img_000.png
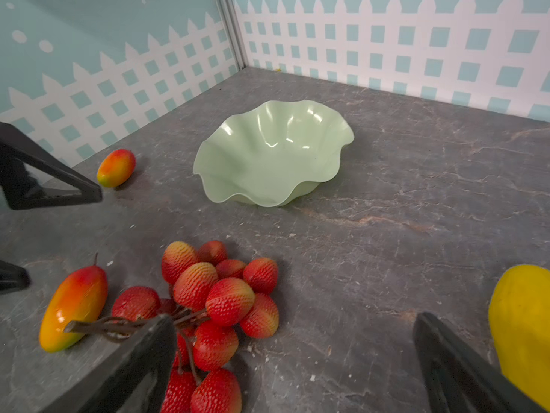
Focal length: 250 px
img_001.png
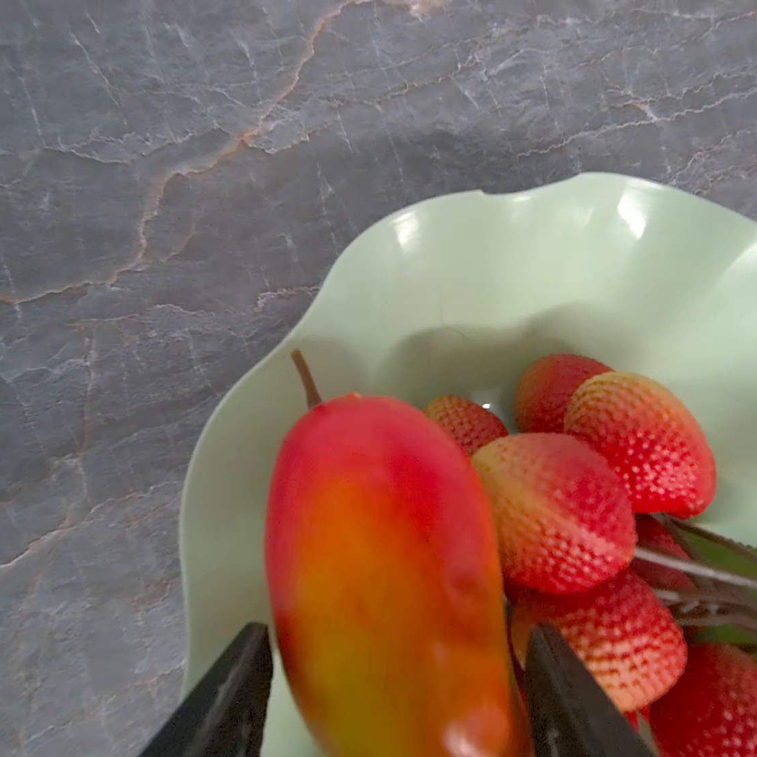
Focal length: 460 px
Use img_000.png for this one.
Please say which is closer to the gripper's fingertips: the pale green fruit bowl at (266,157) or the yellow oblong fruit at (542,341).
The yellow oblong fruit
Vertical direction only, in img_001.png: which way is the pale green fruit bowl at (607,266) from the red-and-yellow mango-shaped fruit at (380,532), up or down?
Up
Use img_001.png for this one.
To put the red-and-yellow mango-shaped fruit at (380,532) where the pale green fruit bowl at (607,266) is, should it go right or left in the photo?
Right
